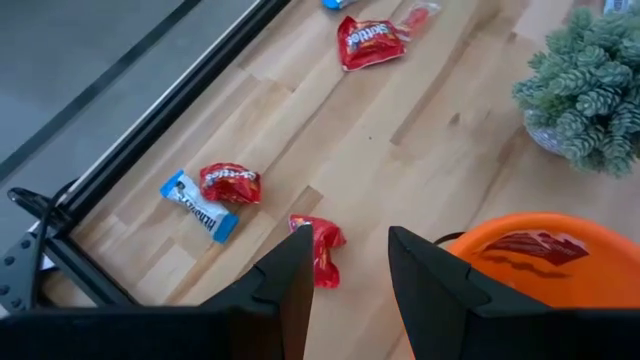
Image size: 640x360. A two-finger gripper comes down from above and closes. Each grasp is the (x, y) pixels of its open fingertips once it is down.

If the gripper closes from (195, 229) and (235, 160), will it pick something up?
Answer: Yes

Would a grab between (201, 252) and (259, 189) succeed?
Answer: No

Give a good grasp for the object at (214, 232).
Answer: [[190, 223], [246, 160]]

